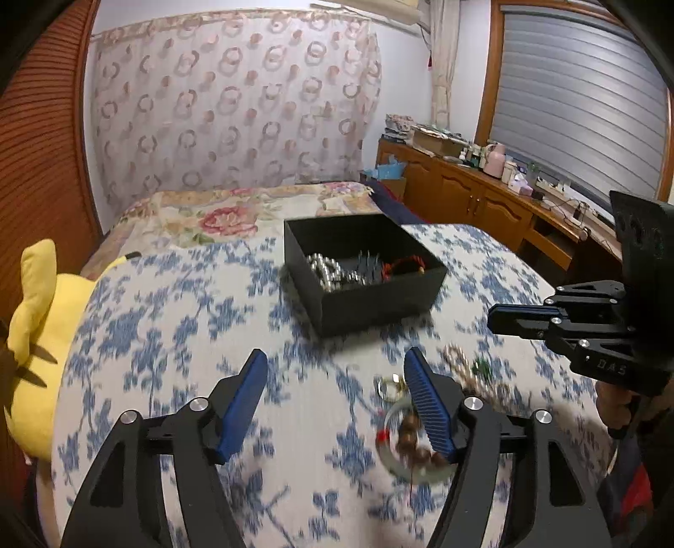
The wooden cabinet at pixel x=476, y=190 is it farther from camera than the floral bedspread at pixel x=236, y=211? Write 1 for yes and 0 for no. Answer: 1
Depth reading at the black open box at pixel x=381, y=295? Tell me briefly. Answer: Roughly 0.7ft from the viewpoint.
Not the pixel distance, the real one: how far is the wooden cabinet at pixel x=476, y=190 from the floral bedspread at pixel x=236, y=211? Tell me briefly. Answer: Roughly 4.4ft.
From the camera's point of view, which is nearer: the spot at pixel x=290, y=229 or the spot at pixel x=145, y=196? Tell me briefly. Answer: The spot at pixel x=290, y=229, I think.
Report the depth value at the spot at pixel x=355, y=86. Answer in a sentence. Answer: Its depth is about 5.4ft.
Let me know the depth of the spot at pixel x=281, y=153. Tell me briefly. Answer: Looks like 6.0ft.
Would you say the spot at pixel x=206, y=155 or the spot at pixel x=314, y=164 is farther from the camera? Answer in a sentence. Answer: The spot at pixel x=314, y=164 is deeper.
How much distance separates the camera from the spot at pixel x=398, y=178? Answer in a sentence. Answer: The depth is 6.1ft.
